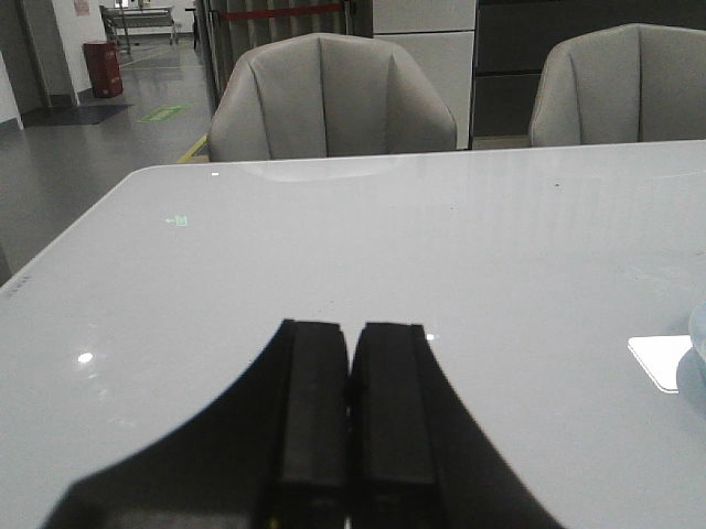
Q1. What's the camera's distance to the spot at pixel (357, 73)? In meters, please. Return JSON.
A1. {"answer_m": 1.108}

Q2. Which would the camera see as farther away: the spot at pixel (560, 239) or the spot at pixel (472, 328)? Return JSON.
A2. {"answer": "spot at pixel (560, 239)"}

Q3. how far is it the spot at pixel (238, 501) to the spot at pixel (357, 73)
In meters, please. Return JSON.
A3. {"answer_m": 1.108}

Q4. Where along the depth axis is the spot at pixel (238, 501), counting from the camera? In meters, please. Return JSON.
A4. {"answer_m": 0.063}

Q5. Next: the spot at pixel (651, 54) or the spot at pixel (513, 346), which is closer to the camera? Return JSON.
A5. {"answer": "spot at pixel (513, 346)"}

